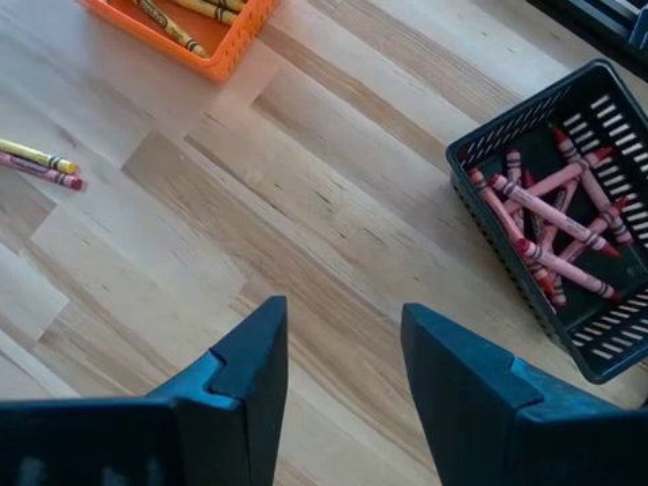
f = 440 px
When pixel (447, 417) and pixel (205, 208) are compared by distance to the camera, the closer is pixel (447, 417).
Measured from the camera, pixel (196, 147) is 12 inches away.
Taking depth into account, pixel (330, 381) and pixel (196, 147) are 7 inches apart.
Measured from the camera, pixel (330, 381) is 11 inches away.
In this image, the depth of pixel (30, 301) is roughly 11 inches.
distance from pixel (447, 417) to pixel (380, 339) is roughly 8 inches
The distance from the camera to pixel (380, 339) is 11 inches.
